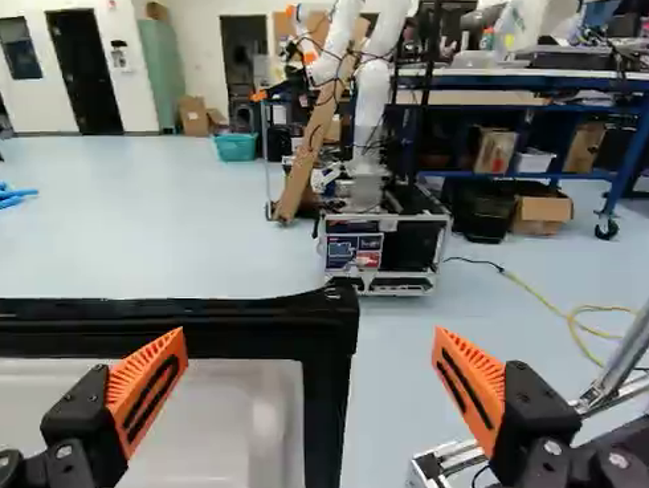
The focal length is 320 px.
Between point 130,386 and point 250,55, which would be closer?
point 130,386

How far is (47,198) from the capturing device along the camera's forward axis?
2780mm

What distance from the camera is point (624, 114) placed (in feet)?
7.227

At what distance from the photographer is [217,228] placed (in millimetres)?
2257

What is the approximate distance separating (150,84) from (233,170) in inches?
137.95

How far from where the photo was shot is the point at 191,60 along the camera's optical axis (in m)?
6.192

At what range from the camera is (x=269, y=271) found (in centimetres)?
175.8

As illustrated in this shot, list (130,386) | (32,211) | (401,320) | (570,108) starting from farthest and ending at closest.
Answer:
(32,211)
(570,108)
(401,320)
(130,386)

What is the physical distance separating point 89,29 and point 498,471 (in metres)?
7.692

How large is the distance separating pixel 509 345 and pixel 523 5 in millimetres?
2038

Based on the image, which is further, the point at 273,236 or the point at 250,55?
the point at 250,55

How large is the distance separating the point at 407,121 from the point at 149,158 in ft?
11.877

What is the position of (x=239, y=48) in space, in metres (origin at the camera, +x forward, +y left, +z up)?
(6.276, 1.662, 3.764)

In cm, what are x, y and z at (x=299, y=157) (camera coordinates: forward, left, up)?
(224.4, 17.4, 59.9)

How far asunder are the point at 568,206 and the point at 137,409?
2740 millimetres

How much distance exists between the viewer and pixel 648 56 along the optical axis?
1966 mm

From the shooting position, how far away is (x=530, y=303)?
1.597m

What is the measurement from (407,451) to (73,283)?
5.771ft

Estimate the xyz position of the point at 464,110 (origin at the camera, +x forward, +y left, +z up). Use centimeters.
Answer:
(220.4, -92.1, 87.5)

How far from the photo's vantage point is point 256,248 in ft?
6.594

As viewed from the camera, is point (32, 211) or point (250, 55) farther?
point (250, 55)

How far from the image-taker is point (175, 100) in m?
6.232

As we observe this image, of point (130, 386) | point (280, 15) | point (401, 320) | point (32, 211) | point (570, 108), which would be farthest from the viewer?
point (280, 15)
